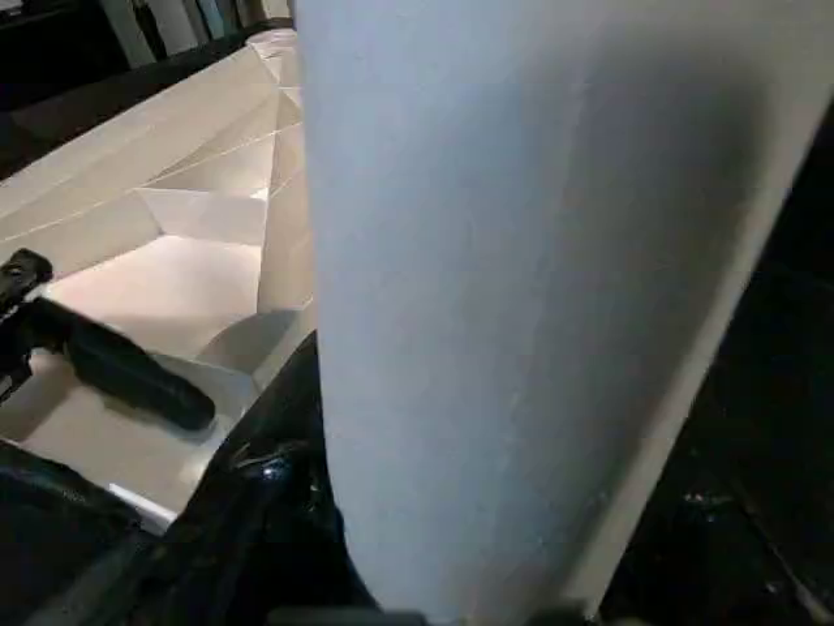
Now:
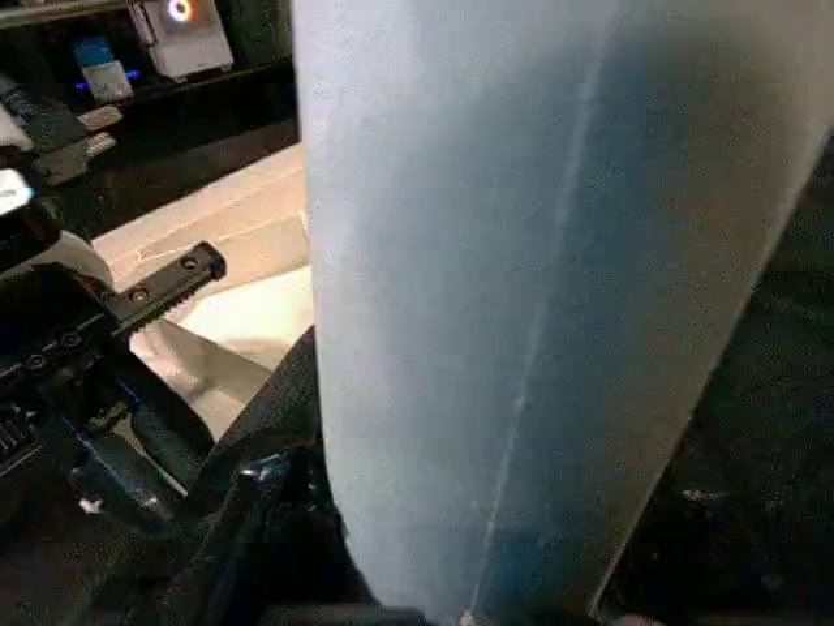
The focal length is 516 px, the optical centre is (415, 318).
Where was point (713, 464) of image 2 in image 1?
on the gripper
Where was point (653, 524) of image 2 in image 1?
on the gripper
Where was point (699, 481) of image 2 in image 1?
on the gripper
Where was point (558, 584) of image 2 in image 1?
on the gripper
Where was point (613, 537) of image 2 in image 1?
on the gripper
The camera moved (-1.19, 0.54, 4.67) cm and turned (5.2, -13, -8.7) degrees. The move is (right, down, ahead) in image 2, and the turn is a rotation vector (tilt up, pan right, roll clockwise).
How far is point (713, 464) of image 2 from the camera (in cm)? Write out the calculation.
Match in image 1: it moves with the camera, so can't triangulate
Depth ~ 6.8 cm
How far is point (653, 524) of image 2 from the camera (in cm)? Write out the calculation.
Match in image 1: it moves with the camera, so can't triangulate
Depth ~ 6.8 cm
